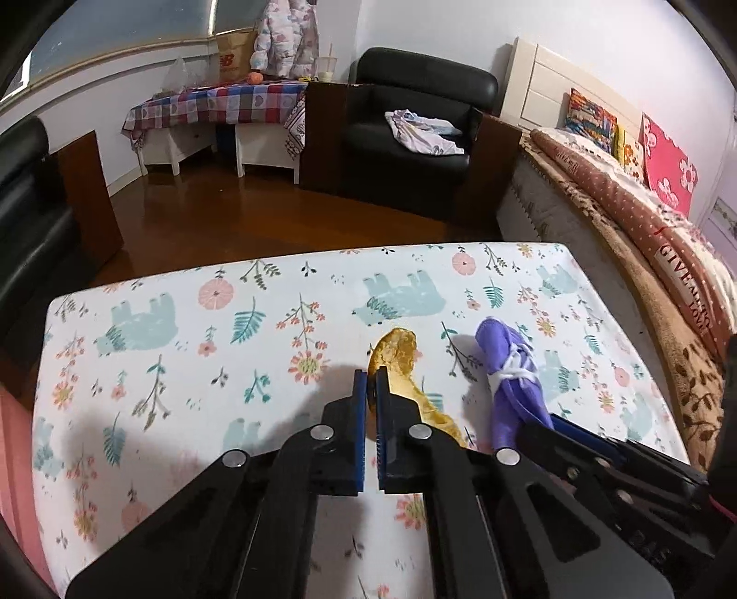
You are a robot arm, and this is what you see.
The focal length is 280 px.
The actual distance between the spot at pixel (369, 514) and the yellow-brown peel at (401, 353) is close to 8.0 cm.
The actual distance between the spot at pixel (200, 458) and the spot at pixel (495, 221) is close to 129.0 cm.
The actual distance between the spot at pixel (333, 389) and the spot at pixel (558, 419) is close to 12.5 cm.
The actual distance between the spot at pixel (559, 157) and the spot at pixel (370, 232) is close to 77.3 cm.
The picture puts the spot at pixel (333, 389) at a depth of 14.0 cm.
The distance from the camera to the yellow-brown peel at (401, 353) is 13.6 cm.
